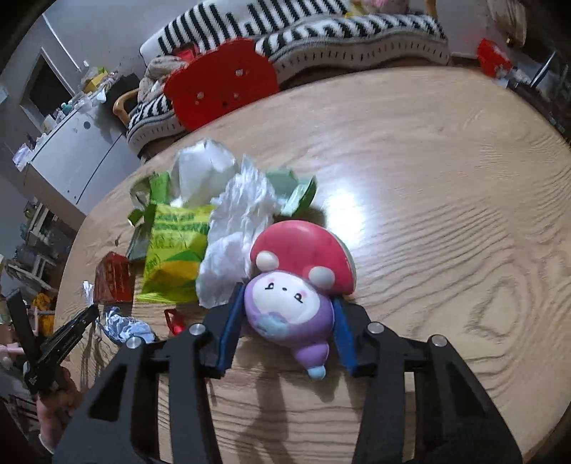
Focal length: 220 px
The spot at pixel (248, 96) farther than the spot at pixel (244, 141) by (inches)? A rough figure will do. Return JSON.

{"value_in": 12}

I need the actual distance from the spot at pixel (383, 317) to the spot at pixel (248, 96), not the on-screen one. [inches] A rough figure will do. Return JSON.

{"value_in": 28}

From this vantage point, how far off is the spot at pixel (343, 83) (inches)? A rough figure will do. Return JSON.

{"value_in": 11}

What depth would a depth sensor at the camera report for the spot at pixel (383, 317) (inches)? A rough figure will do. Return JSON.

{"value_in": 5}

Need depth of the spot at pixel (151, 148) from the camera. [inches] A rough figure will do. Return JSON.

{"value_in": 37}

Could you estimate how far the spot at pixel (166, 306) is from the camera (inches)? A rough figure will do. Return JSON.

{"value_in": 7}

